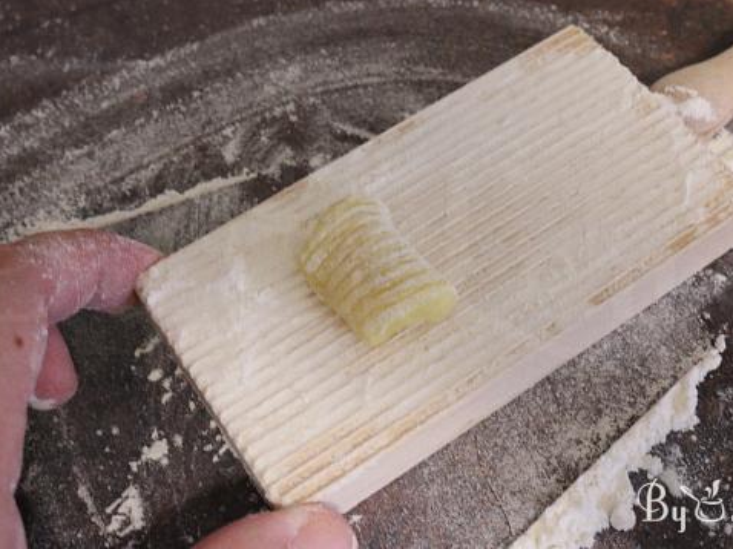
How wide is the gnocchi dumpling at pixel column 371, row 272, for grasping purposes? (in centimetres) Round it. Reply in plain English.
The span of the gnocchi dumpling at pixel column 371, row 272 from edge to edge is 2 cm.

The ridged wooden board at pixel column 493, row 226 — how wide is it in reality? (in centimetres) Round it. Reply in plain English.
For the ridged wooden board at pixel column 493, row 226, the width is 6 cm.

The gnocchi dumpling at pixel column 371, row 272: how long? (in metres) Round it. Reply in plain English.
The maximum extent of the gnocchi dumpling at pixel column 371, row 272 is roughly 0.03 m.

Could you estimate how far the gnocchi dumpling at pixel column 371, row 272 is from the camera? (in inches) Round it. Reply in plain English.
The gnocchi dumpling at pixel column 371, row 272 lies at roughly 11 in from the camera.

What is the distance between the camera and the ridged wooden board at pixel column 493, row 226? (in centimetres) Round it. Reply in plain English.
Seen from the camera, the ridged wooden board at pixel column 493, row 226 lies at a depth of 31 cm.

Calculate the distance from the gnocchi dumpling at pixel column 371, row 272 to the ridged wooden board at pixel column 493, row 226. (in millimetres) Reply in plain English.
The ridged wooden board at pixel column 493, row 226 lies at a distance from the gnocchi dumpling at pixel column 371, row 272 of about 32 mm.

